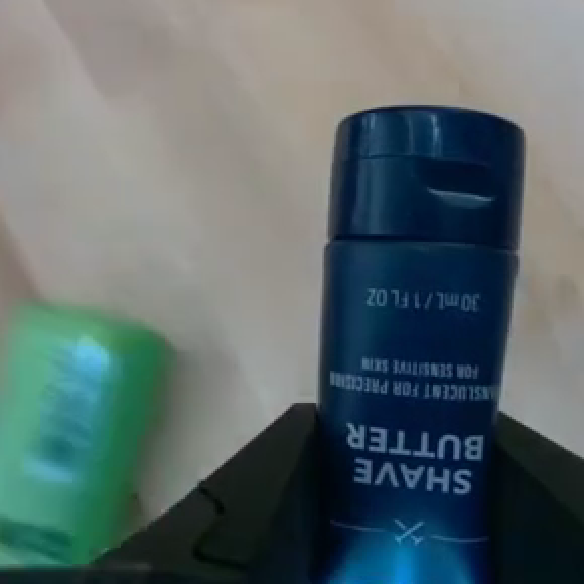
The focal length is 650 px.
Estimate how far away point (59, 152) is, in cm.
19.1
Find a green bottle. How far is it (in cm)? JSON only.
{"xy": [81, 365], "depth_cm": 14.7}
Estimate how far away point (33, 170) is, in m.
0.191
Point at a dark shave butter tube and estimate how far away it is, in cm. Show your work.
Pixel: (425, 186)
Edge pixels: (321, 390), (498, 393)
Span in the image = sqrt((498 - 321)^2 + (393 - 390)^2) = 177 px
Actual span ≈ 2.5 cm
Depth = focal length * actual span / span in the image = 650 * 2.5 / 177 = 9.2 cm
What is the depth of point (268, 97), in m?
0.189
